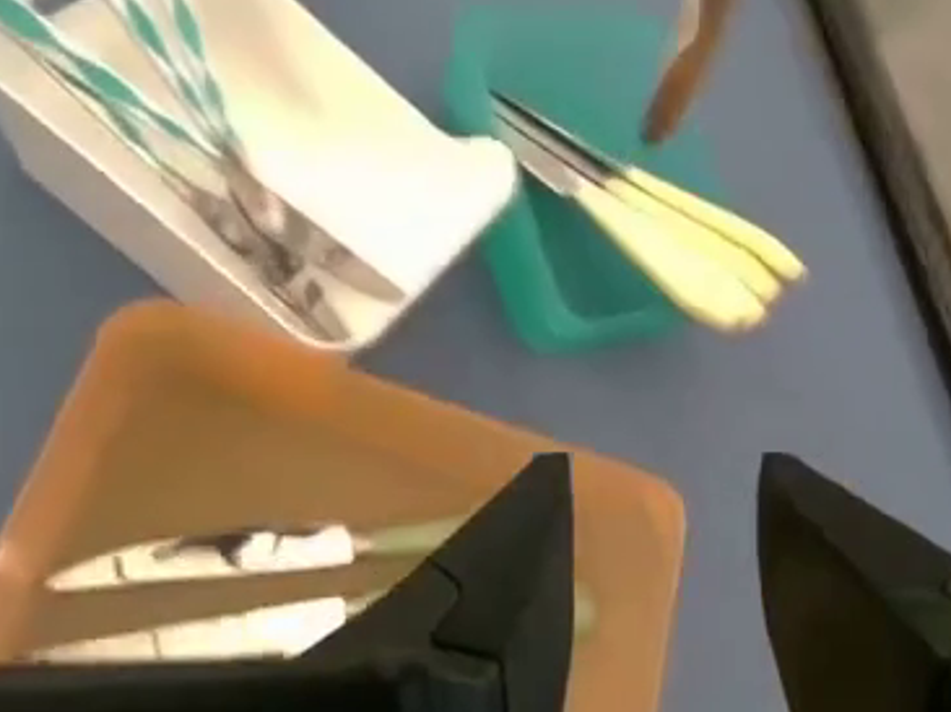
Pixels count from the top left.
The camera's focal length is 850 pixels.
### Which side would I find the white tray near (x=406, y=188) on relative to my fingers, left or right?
left

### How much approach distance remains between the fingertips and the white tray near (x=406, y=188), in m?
around 0.309 metres

